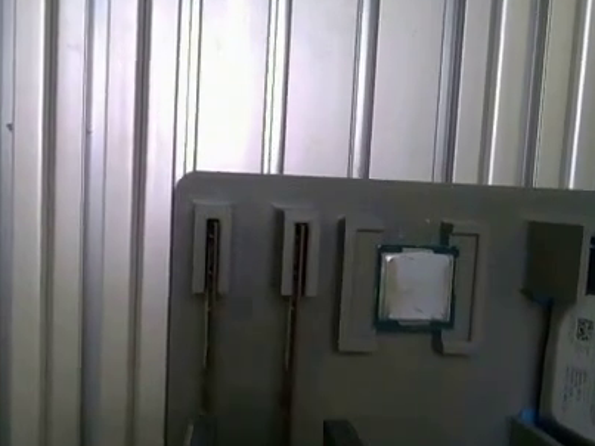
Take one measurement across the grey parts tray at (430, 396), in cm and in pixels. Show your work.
True span ≈ 16.9 cm
Edge pixels: (169, 378), (534, 395)
Apparent span = √((534 - 169)² + (395 - 378)²) = 365 px
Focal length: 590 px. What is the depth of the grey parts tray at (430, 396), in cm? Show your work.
Depth = focal length · true span / apparent span = 590 · 16.9 / 365 = 27.3 cm
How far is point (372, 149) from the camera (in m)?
0.26
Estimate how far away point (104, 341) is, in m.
0.26
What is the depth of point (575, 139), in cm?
26.6
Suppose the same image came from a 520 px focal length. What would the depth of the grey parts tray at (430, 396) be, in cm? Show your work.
Depth = focal length · true span / apparent span = 520 · 16.9 / 365 = 24.1 cm
